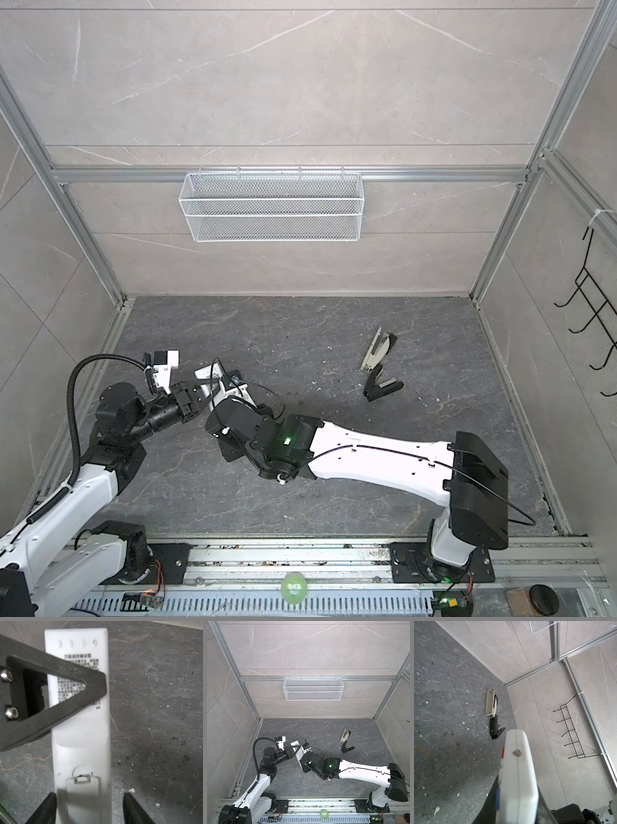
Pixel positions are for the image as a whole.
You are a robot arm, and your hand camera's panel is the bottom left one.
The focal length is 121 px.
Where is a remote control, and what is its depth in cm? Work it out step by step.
Pixel: (82, 740)
Edge pixels: (51, 733), (110, 732)
Span in the image = √((110 - 51)² + (733 - 732)²) = 59 px
True span ≈ 4.6 cm
Distance = focal length × true span / span in the image = 121 × 4.6 / 59 = 9.4 cm
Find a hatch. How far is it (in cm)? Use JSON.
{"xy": [83, 798], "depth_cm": 9.3}
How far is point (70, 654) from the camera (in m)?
0.090
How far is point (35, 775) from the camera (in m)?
0.308
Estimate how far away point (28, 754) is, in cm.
33.3
